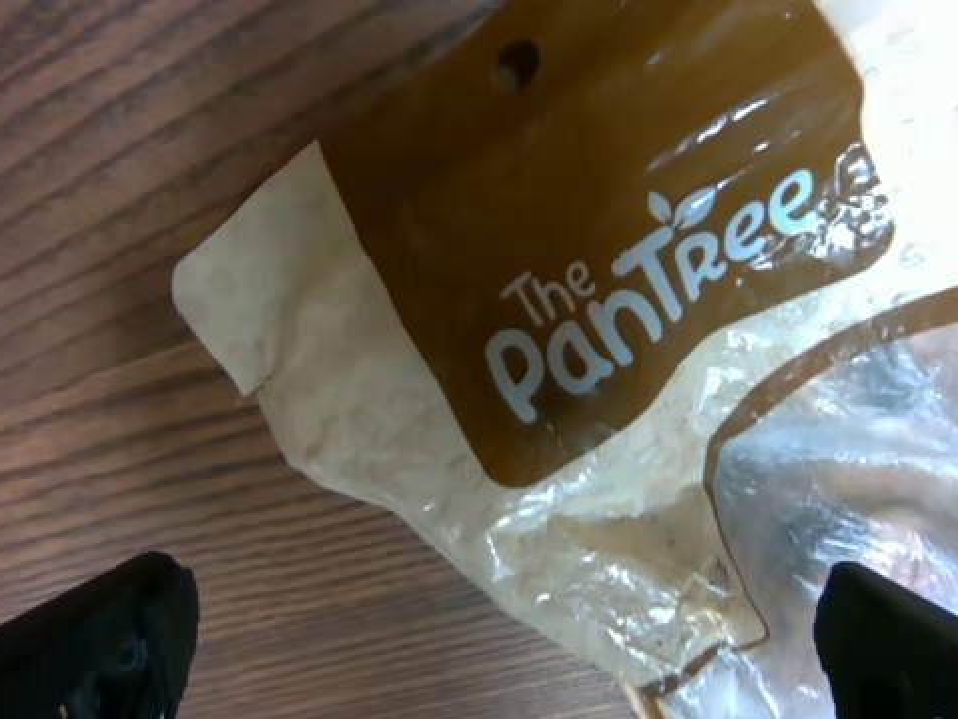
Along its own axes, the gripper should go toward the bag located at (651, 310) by 0.9 inches right and 1.4 inches up.
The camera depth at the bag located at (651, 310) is 3.8 inches.
